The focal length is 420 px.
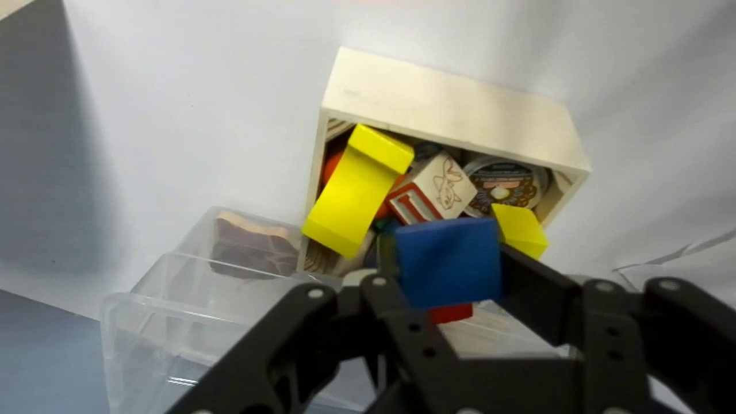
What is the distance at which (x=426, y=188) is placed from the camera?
0.676 ft

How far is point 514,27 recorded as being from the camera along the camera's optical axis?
214 mm

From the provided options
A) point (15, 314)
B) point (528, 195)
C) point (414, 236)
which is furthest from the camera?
point (15, 314)

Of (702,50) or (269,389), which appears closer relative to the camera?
(269,389)

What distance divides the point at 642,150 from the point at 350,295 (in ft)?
0.743

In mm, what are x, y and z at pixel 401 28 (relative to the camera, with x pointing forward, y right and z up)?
(218, 16, 94)

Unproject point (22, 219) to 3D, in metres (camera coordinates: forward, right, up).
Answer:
(0.360, -0.297, -0.008)

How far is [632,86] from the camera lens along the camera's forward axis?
0.231 metres

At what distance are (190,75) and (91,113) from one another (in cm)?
8.1

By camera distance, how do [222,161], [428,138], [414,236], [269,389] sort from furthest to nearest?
[222,161] > [428,138] > [414,236] > [269,389]

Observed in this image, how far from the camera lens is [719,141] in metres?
0.250

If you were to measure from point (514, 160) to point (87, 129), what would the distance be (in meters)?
0.273

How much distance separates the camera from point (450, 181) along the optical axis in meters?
0.214

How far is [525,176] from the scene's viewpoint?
219 millimetres

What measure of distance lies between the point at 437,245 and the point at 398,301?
0.158 ft

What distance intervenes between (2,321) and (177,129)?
35.6cm

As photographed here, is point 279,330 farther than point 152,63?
No

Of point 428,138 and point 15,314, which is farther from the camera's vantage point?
point 15,314

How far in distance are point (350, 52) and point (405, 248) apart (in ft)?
0.402

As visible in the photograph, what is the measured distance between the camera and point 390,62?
227 mm

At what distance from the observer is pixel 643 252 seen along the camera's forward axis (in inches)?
12.78

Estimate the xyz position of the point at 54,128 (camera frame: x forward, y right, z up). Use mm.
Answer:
(285, -214, 55)

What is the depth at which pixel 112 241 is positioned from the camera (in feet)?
1.221
